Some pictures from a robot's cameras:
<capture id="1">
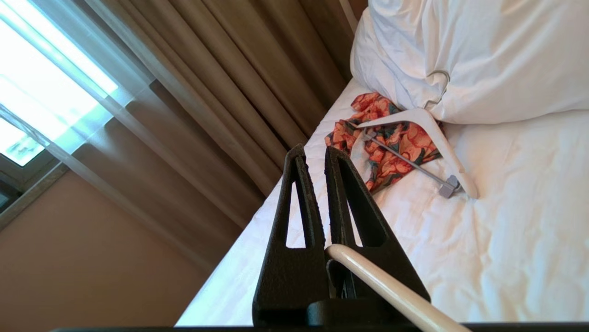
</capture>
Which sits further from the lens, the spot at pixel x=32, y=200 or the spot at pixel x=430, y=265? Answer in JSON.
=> {"estimate": "spot at pixel x=32, y=200"}
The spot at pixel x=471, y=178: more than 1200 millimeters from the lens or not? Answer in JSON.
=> {"estimate": false}
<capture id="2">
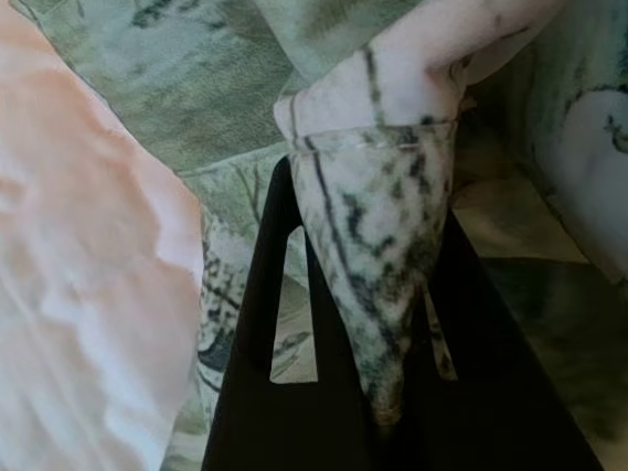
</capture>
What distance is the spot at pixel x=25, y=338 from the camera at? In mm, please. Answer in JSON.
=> {"estimate_mm": 349}
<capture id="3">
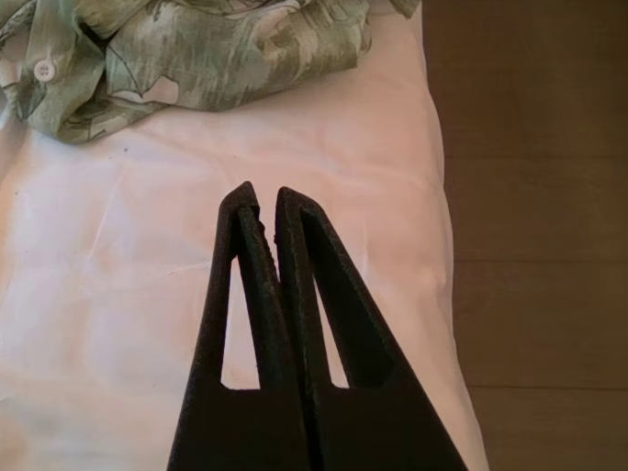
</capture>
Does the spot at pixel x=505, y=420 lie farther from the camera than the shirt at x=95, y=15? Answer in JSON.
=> {"estimate": true}
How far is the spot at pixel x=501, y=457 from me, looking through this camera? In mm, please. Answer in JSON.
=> {"estimate_mm": 886}
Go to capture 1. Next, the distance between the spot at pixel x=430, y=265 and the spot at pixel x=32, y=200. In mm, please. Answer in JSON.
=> {"estimate_mm": 1461}
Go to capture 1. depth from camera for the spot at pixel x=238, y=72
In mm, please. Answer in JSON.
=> {"estimate_mm": 1556}
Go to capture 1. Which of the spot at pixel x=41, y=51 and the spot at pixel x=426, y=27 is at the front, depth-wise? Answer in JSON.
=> {"estimate": "spot at pixel x=426, y=27"}
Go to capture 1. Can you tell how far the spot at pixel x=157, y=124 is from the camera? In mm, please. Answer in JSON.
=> {"estimate_mm": 1453}
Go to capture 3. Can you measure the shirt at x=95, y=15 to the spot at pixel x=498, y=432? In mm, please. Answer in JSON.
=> {"estimate_mm": 811}
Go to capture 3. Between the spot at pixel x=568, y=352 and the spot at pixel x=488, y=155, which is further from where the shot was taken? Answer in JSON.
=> {"estimate": "spot at pixel x=488, y=155"}
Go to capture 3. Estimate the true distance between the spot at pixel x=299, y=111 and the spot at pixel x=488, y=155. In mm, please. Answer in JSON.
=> {"estimate_mm": 823}
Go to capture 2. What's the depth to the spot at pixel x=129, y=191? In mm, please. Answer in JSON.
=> {"estimate_mm": 379}
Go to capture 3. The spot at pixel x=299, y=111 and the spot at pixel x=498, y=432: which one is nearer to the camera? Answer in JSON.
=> {"estimate": "spot at pixel x=299, y=111"}
